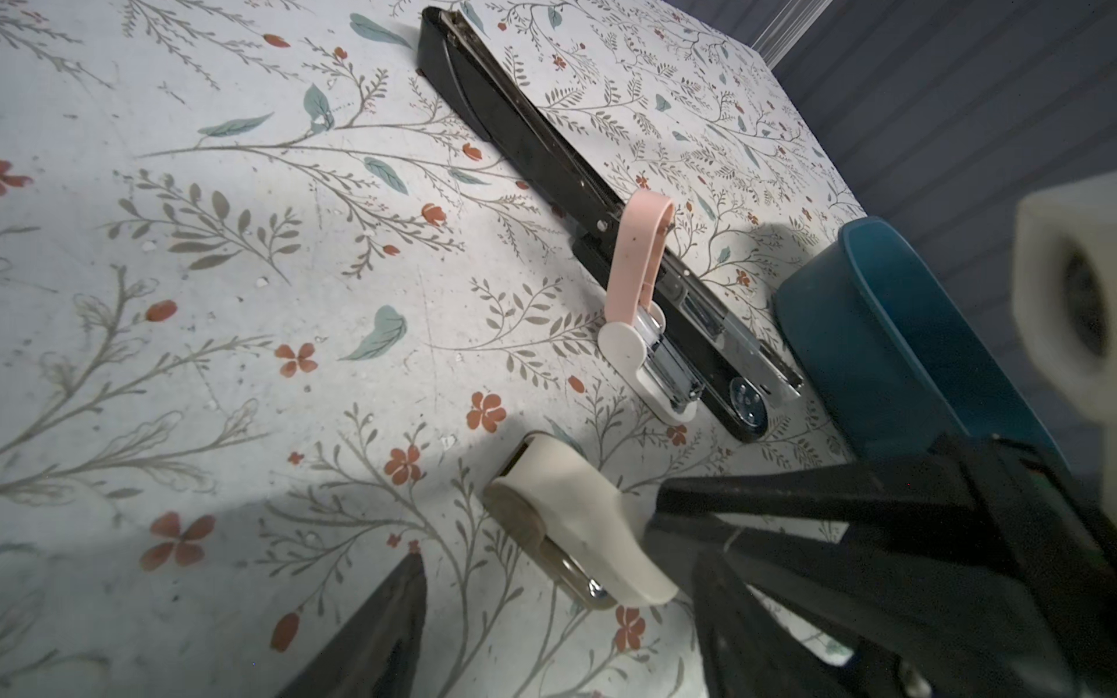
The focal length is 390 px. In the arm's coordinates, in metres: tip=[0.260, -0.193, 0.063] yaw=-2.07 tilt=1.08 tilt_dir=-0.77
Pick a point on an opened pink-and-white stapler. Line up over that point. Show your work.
Opened pink-and-white stapler: at (632, 283)
Where the gripper would land: (484, 584)
Error right in the picture ≈ 0.042 m
Error up in the picture ≈ 0.106 m
Picture right, in the arm's axes = (cos(yaw), sin(yaw)) = (cos(-2.07), sin(-2.07)) = (-0.479, -0.878)
Picture up, in the arm's axes = (-sin(yaw), cos(yaw)) = (0.878, -0.479)
Move = error right × picture right + error up × picture up = 0.042 × (-0.479, -0.878) + 0.106 × (0.878, -0.479) = (0.073, -0.088) m
Target = tip + move = (0.260, -0.193) + (0.073, -0.088) = (0.333, -0.281) m
Distance to move = √(0.073² + (-0.088)²) = 0.114 m
Already lined up (within 0.02 m)? 0.114 ≥ 0.02, so no
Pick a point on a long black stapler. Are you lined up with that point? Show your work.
Long black stapler: at (530, 158)
Where the gripper would land: (484, 584)
Error right in the picture ≈ 0.000 m
Error up in the picture ≈ 0.189 m
Picture right, in the arm's axes = (cos(yaw), sin(yaw)) = (cos(-2.07), sin(-2.07)) = (-0.479, -0.878)
Picture up, in the arm's axes = (-sin(yaw), cos(yaw)) = (0.878, -0.479)
Move = error right × picture right + error up × picture up = 0.000 × (-0.479, -0.878) + 0.189 × (0.878, -0.479) = (0.166, -0.091) m
Target = tip + move = (0.260, -0.193) + (0.166, -0.091) = (0.426, -0.284) m
Distance to move = √(0.166² + (-0.091)²) = 0.189 m
Lined up (within 0.02 m)? 0.189 ≥ 0.02, so no
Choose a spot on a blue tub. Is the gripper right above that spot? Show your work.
Blue tub: at (894, 344)
Where the gripper would land: (484, 584)
Error right in the picture ≈ 0.224 m
Error up in the picture ≈ 0.119 m
Picture right, in the arm's axes = (cos(yaw), sin(yaw)) = (cos(-2.07), sin(-2.07)) = (-0.479, -0.878)
Picture up, in the arm's axes = (-sin(yaw), cos(yaw)) = (0.878, -0.479)
Move = error right × picture right + error up × picture up = 0.224 × (-0.479, -0.878) + 0.119 × (0.878, -0.479) = (-0.003, -0.254) m
Target = tip + move = (0.260, -0.193) + (-0.003, -0.254) = (0.257, -0.447) m
Distance to move = √((-0.003)² + (-0.254)²) = 0.254 m
Lined up (within 0.02 m)? 0.254 ≥ 0.02, so no
